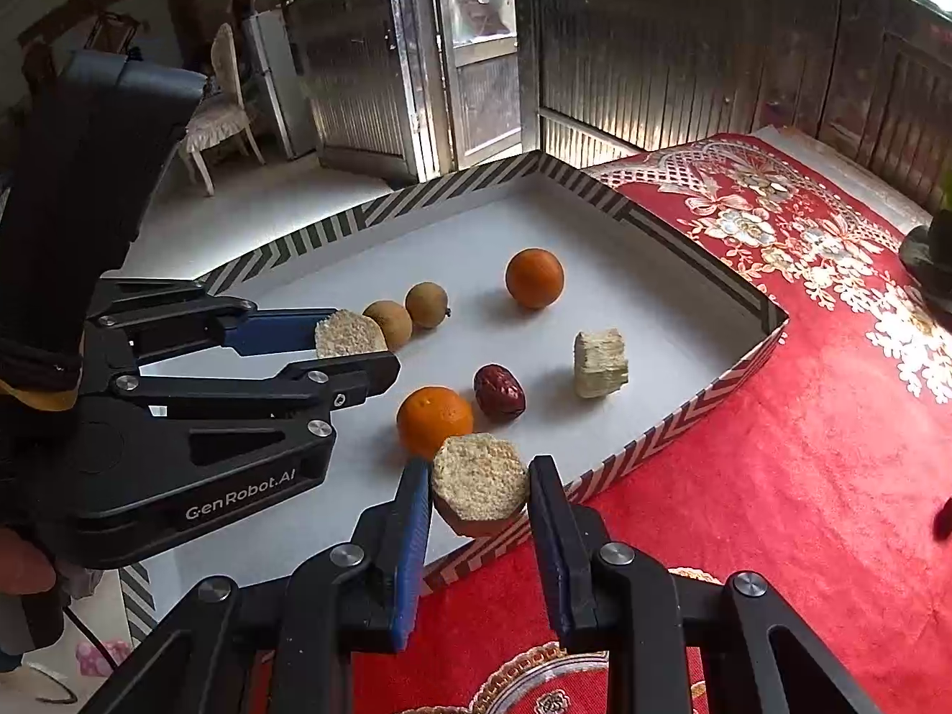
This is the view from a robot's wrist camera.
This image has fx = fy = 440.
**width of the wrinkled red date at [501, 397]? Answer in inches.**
about 0.8 inches

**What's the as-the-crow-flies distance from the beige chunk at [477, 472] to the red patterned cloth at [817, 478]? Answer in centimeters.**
about 17.8 centimeters

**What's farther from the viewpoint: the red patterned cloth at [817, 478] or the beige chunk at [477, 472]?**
the red patterned cloth

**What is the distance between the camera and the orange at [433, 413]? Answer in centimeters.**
about 17.9 centimeters

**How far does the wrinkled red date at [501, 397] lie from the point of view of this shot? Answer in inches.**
about 7.6 inches

